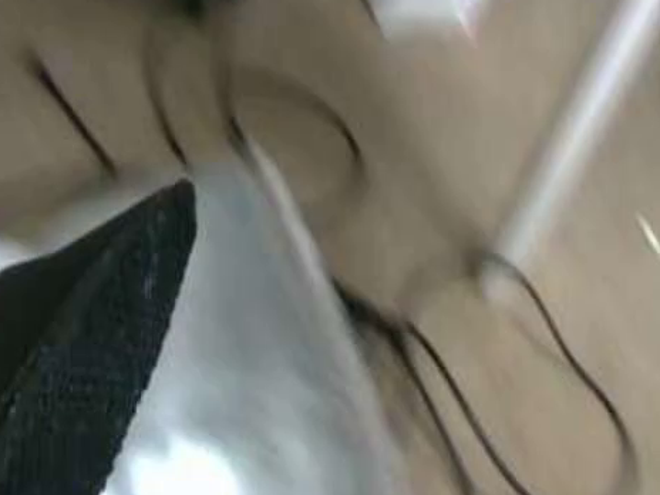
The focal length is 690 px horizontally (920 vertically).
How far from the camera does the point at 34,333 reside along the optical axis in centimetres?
8.5

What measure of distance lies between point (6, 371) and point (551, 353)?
72.4cm

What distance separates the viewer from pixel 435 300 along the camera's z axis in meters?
0.735

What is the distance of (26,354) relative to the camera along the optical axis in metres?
0.081

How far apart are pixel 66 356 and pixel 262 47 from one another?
0.830m

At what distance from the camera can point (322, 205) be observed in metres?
0.770

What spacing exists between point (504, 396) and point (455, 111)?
0.380m

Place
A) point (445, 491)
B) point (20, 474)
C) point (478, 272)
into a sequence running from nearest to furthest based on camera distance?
point (20, 474) < point (445, 491) < point (478, 272)

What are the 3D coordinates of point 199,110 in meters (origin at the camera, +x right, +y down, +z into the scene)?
(-0.143, -0.116, 0.788)

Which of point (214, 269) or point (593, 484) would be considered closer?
point (214, 269)

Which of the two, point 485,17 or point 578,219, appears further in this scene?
point 485,17

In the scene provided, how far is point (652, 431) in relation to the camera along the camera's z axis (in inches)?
28.48

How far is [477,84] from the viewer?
1.026 m

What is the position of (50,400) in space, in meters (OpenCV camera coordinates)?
(-0.031, 0.013, 0.083)

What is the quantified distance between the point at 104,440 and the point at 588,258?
0.851 m

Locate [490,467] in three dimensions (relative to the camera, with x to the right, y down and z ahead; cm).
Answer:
(14.8, 15.1, 63.0)

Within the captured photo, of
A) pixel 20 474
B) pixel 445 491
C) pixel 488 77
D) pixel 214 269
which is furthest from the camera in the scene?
pixel 488 77

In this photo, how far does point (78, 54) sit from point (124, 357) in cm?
73.2

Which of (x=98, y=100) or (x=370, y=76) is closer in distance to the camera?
(x=98, y=100)

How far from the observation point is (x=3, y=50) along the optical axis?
2.428 feet

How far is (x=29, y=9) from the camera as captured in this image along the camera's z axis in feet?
2.580

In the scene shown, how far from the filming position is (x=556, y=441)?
672 millimetres

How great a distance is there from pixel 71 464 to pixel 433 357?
61.6 cm
